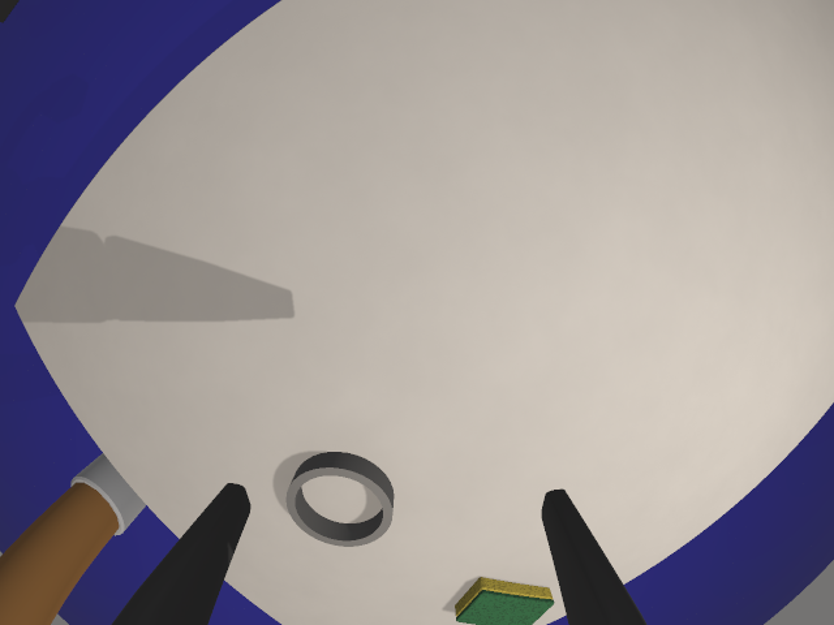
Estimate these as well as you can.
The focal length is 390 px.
fingertip offset to the roll of tape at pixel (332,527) (metres)	0.070 to the left, 0.187 down and 0.155 forward
tool tip to the sponge (metres)	0.335
the spot at pixel (235,119) lateral offset from the fingertips (metres)	0.132 to the left
fingertip advance needed to reach the spot at pixel (772,356) (metres)	0.180
lateral correction for the spot at pixel (772,356) (metres)	0.385 to the right
gap fingertips the spot at pixel (503,499) (metres)	0.246
